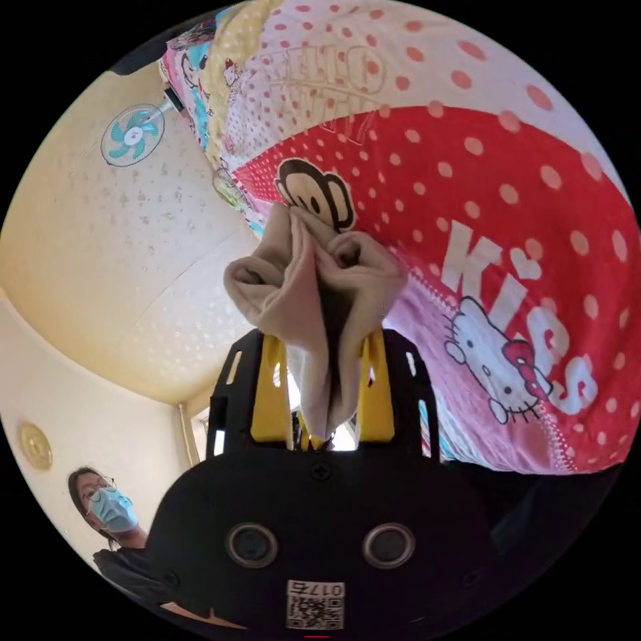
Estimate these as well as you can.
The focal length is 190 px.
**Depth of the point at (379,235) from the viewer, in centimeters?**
9.8 centimeters.

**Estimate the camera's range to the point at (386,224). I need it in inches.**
3.4 inches.

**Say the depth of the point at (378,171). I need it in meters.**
0.068 meters.

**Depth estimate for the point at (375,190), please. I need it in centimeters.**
7.8 centimeters.

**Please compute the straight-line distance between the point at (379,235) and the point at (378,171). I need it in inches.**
1.5 inches.

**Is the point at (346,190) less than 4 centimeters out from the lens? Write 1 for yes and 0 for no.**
0

